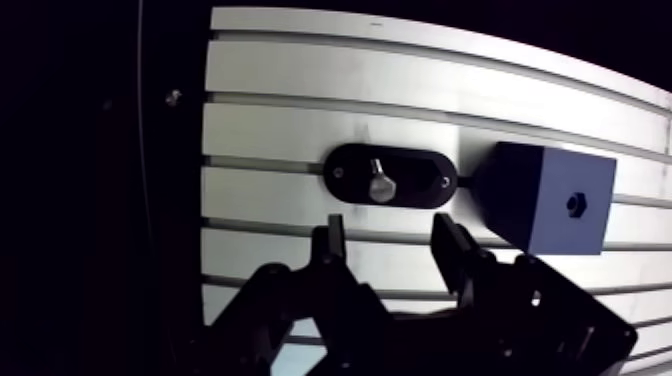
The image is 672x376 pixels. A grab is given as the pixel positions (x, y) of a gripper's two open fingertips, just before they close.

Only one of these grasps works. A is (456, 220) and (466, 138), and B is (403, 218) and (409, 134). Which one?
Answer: B

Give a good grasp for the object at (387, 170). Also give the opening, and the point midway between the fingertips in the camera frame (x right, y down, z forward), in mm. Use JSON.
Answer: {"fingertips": [[370, 127], [391, 226]], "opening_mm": 78, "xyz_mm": [45, -11, 287]}

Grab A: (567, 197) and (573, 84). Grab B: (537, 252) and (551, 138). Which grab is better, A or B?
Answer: B

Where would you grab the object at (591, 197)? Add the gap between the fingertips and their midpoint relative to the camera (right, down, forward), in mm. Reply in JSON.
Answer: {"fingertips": [[532, 253], [551, 137]], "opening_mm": 90, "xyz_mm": [168, 4, 256]}

